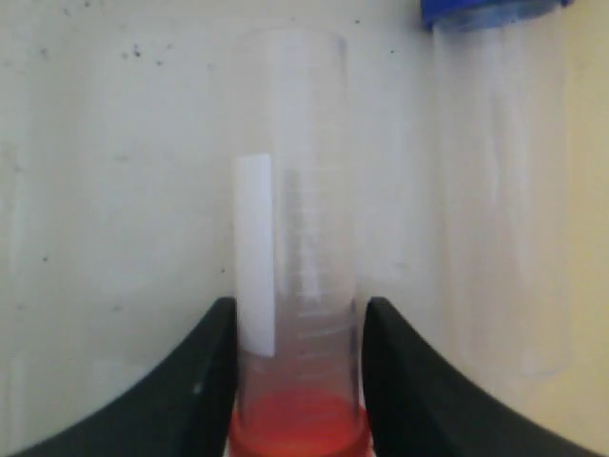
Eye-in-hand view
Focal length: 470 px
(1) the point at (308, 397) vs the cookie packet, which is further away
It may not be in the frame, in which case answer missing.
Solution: missing
(2) Quick one: depth of the point at (566, 60)? I need it in cm. Roughly is fine. Leave out the unit.
Solution: 12
(3) At which pixel can you see the blue-capped tube, and how far away, in cm? It may not be in the frame, in which case answer missing.
Solution: (495, 190), 13 centimetres
(4) Please verify whether the lens is less than 30 centimetres from the point at (289, 305).
Solution: yes
